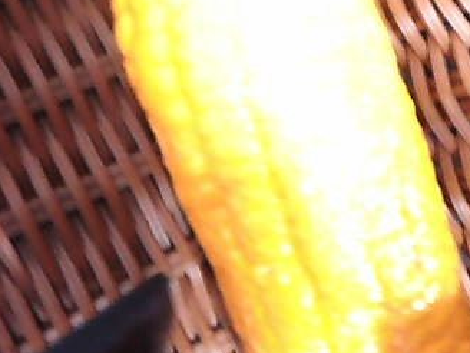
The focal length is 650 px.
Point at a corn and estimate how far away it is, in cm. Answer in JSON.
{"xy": [304, 201], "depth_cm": 10.3}
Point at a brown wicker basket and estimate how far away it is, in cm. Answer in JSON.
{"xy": [3, 144], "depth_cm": 13.0}
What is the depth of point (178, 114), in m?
0.107
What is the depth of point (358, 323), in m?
0.106
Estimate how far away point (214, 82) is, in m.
0.102
